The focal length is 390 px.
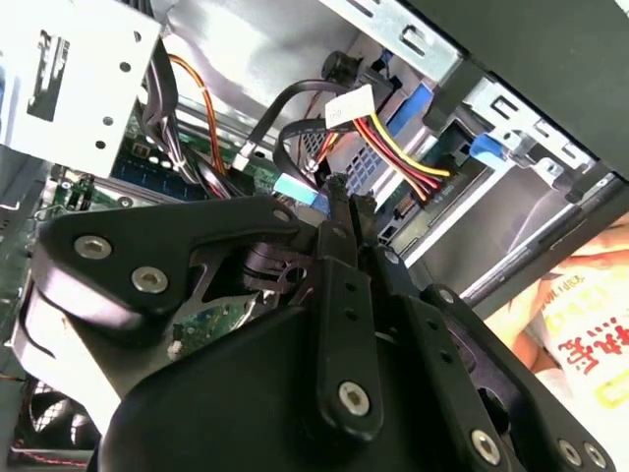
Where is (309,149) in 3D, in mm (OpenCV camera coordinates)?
(-3, -57, 267)

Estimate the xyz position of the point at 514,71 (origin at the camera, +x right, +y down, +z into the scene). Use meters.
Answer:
(0.068, -0.055, 0.130)

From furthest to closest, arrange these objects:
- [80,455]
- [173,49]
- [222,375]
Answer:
1. [80,455]
2. [173,49]
3. [222,375]

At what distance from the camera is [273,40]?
27.1 centimetres

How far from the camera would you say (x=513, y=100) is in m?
0.142

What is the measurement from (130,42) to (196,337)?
1.156 feet

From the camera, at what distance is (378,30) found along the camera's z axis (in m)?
0.117

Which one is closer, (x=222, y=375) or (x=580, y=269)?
(x=222, y=375)

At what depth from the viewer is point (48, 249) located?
66mm

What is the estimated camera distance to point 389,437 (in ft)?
0.220

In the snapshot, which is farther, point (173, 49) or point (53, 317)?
point (173, 49)

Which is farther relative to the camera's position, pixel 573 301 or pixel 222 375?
pixel 573 301

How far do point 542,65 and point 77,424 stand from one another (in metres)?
0.398

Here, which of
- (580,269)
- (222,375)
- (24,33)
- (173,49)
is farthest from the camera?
(580,269)

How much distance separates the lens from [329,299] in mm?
83

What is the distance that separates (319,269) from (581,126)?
128mm

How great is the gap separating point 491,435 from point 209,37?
0.277 metres

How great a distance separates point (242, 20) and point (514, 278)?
9.26 inches

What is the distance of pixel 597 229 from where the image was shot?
0.640 ft

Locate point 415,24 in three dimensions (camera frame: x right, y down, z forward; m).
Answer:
(0.031, -0.064, 0.117)

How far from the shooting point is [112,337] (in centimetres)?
6.8

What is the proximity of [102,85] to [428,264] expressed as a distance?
0.235m

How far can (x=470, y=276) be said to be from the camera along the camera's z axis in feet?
0.824
